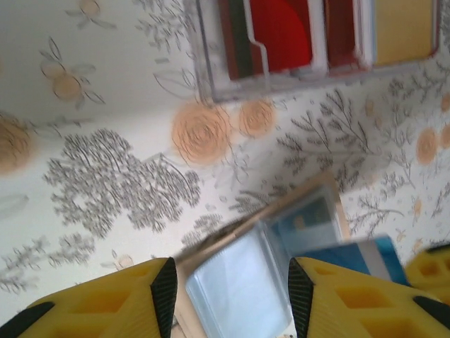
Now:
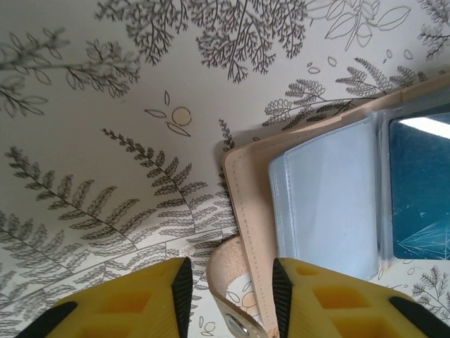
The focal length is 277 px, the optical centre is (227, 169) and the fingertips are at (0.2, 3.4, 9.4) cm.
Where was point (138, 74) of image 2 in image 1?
[94, 247]
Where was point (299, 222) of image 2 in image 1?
[216, 310]
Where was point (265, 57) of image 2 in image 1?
[176, 212]
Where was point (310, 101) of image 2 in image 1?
[213, 226]
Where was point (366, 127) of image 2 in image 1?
[255, 235]
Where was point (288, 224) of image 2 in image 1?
[208, 312]
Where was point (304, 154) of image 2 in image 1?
[211, 266]
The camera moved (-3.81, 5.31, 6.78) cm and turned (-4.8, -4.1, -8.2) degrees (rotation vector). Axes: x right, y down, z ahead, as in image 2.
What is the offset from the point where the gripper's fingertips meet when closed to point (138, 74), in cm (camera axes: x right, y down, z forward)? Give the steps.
Same point in image 1: (94, 247)
Lens distortion: small
With the camera's turn undone = (94, 247) rotated by (4.8, 4.1, 8.2) degrees = (112, 203)
Parallax in y = 203 - 74 = 129 px
Pixels from centre = 203 - 169 = 34 px
Depth = (focal length * move down - pixels from centre * move ahead) / parallax = (277 * 5.31 - 34 * 6.78) / 129 = (1470.87 - 230.52) / 129 = 1240.35 / 129 = 9.6 cm
Right of the camera = (x - centre x) * depth / focal length = (138 - 227) * 9.6 / 277 = -3.1 cm
Down from the camera = (y - centre y) * depth / focal length = (74 - 169) * 9.6 / 277 = -3.3 cm
Offset = (right, down, depth) - fingertips = (-3.1, -3.3, 9.6) - (0.2, 3.4, 9.4) = (-3.3, -6.7, 0.2) cm
Is that point where the fingertips would close? no
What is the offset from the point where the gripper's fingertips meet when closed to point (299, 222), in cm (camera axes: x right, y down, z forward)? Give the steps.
Same point in image 1: (216, 310)
Lens distortion: small
With the camera's turn undone = (216, 310) rotated by (4.8, 4.1, 8.2) degrees = (218, 280)
Parallax in x = 218 - 299 = -81 px
Pixels from centre = 218 - 227 = -9 px
Depth = (focal length * move right - pixels from centre * move ahead) / parallax = (277 * (-3.81) - (-9) * 6.78) / (-81) = (-1055.37 - (-61.02)) / (-81) = -994.35 / (-81) = 12.3 cm
Right of the camera = (x - centre x) * depth / focal length = (299 - 227) * 12.3 / 277 = 3.2 cm
Down from the camera = (y - centre y) * depth / focal length = (222 - 169) * 12.3 / 277 = 2.4 cm
Offset = (right, down, depth) - fingertips = (3.2, 2.4, 12.3) - (0.2, 3.4, 9.4) = (3.0, -1.0, 2.9) cm
Is that point where the fingertips would close? no
